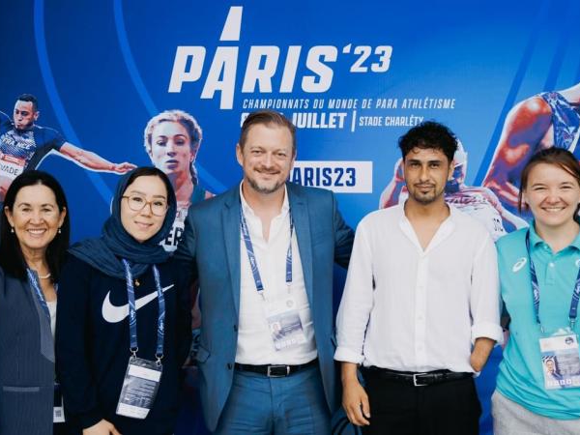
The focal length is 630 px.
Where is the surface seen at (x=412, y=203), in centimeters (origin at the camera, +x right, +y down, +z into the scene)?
(48, -5, 245)

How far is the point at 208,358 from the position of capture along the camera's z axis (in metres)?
2.50

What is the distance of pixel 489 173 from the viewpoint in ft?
10.5

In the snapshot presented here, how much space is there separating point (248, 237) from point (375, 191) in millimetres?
944

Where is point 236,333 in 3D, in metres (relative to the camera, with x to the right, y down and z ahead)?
(-0.21, 0.45, 2.47)

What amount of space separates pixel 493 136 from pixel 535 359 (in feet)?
4.40

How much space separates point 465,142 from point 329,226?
1031 mm

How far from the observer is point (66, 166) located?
11.2 feet

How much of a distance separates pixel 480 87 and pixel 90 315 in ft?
7.14

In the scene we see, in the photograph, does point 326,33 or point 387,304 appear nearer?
point 387,304

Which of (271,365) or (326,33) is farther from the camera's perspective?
(326,33)

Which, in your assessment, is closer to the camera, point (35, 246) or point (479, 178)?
point (35, 246)

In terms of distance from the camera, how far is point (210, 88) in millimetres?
3328

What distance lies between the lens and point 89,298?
2296 millimetres

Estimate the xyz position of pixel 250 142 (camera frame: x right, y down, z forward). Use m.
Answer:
(-0.16, -0.30, 2.53)

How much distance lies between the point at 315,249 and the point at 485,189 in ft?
3.71

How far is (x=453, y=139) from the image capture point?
2419 millimetres

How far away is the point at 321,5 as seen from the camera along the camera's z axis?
326cm

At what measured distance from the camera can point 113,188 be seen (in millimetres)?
3419

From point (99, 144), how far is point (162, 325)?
55.2 inches

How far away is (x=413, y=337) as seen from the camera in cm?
232
